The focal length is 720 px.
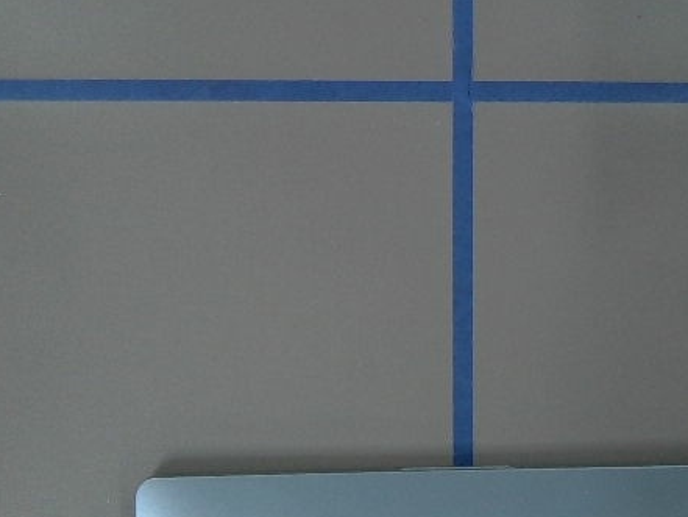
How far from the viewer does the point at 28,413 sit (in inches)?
13.79

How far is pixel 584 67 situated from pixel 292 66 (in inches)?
5.52

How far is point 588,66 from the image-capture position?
0.349 m

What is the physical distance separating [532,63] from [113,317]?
0.235 metres

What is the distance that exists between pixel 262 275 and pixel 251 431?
7.6 cm

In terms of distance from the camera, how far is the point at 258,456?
1.146ft

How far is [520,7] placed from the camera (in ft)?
1.145

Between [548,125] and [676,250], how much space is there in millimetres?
88

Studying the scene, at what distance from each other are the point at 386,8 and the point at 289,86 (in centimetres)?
5.9

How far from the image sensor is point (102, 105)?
1.153ft

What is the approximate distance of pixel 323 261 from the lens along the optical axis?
35.0 cm

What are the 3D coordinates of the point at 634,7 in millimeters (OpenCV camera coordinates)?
(140, -121, 349)

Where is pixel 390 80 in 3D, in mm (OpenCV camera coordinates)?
(23, -85, 350)

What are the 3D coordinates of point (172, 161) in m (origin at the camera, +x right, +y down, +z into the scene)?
(-0.081, -0.046, 0.351)

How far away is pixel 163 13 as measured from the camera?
0.351m

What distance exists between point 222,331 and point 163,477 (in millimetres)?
76

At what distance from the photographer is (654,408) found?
0.348 meters

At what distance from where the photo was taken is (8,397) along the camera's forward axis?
1.150 feet
